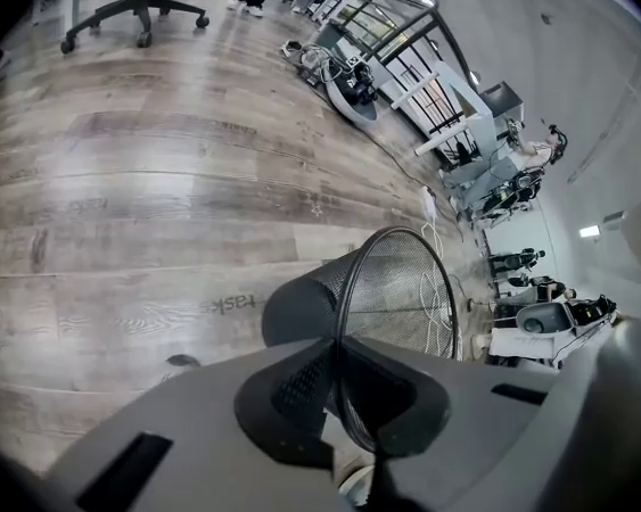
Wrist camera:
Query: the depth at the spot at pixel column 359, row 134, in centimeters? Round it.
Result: Approximately 75 cm.
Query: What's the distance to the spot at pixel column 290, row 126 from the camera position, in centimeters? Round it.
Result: Approximately 49 cm.
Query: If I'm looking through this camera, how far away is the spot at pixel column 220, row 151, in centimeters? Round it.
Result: Approximately 34 cm.
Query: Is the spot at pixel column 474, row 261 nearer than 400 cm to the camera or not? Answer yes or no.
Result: Yes.
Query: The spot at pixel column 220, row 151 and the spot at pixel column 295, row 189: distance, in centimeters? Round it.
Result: Approximately 21 cm.
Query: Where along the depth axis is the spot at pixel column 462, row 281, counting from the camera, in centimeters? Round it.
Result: Approximately 121 cm.
